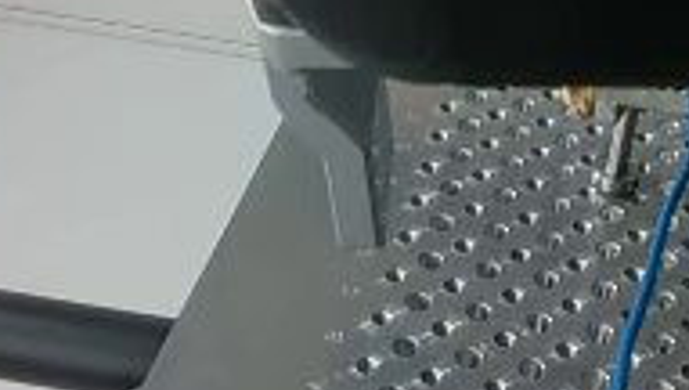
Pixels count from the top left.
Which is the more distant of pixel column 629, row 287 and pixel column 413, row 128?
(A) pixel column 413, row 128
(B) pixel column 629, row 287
(A)
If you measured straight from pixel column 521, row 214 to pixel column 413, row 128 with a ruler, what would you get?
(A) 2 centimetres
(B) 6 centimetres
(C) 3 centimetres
(B)
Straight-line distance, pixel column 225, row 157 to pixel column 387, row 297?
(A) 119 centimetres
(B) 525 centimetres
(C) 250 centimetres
(A)
